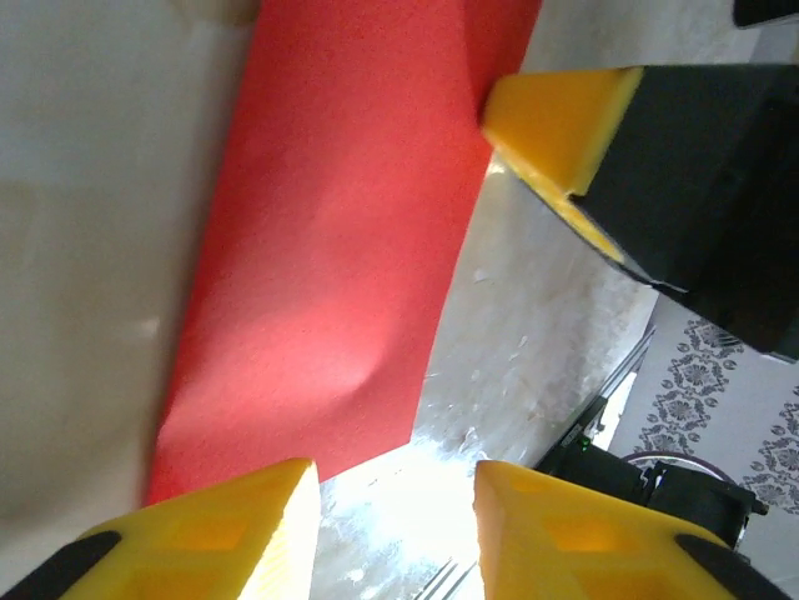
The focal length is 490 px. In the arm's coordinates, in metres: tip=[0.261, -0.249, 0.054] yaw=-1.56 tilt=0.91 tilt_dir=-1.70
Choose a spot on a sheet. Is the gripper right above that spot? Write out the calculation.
Sheet: at (326, 288)
Going straight down, the gripper lands at: (258, 392)
Error right in the picture: about 0.022 m
Error up in the picture: about 0.019 m
Picture right, in the arm's axes = (cos(yaw), sin(yaw)) = (cos(-1.56), sin(-1.56)) = (0.011, -1.000)
Picture up, in the arm's axes = (-sin(yaw), cos(yaw)) = (1.000, 0.011)
Move = error right * picture right + error up * picture up = 0.022 * (0.011, -1.000) + 0.019 * (1.000, 0.011) = (0.019, -0.022) m
Goal = tip + move = (0.261, -0.249) + (0.019, -0.022) = (0.280, -0.271) m
Distance to move = sqrt(0.019^2 + (-0.022)^2) = 0.029 m
Lined up (within 0.02 m)? 0.029 >= 0.02, so no
